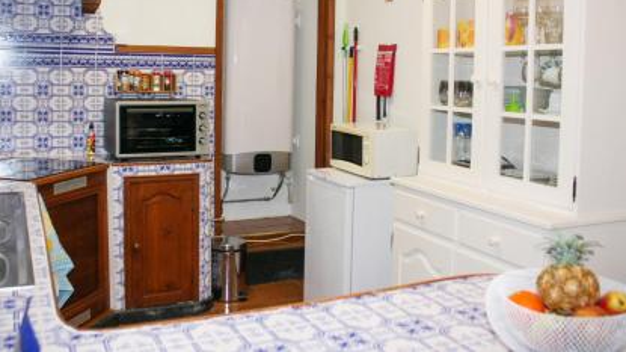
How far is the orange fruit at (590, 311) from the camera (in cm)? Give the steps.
Edge pixels: (574, 313), (606, 313)
True size ≈ 5.3 cm
Size in pixels = 606 − 574 = 32 px
Focal length ≈ 630 px
Distance from the camera = focal length × true size ÷ size in pixels = 630 × 5.3 ÷ 32 = 104.3 cm
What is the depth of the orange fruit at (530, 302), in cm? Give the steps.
Edge pixels: (510, 296), (546, 309)
True size ≈ 6.8 cm
Size in pixels = √((546 − 510)² + (309 − 296)²) = 38 px
Distance from the camera = focal length × true size ÷ size in pixels = 630 × 6.8 ÷ 38 = 112.7 cm
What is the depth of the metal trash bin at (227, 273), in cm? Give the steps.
Edge pixels: (228, 235), (228, 303)
True size ≈ 39.7 cm
Size in pixels = 303 − 235 = 68 px
Distance from the camera = focal length × true size ÷ size in pixels = 630 × 39.7 ÷ 68 = 367.8 cm
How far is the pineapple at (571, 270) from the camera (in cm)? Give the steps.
Edge pixels: (568, 235), (568, 315)
True size ≈ 13.4 cm
Size in pixels = 315 − 235 = 80 px
Distance from the camera = focal length × true size ÷ size in pixels = 630 × 13.4 ÷ 80 = 105.5 cm
